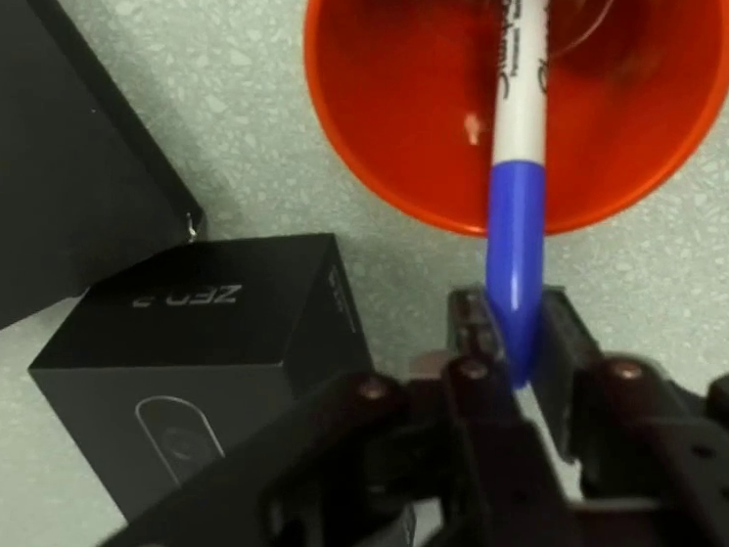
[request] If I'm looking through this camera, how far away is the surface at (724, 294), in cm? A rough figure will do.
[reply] Somewhere near 27cm.
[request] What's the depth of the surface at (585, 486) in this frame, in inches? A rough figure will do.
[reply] It's 5in away.
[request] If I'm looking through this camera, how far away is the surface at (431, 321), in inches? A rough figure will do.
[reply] The camera is 12in from the surface at (431, 321).
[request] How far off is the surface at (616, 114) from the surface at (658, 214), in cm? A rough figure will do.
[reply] roughly 8cm
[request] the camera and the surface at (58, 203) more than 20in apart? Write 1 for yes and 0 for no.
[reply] 0
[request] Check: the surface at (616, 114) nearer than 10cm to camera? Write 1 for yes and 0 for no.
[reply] 0
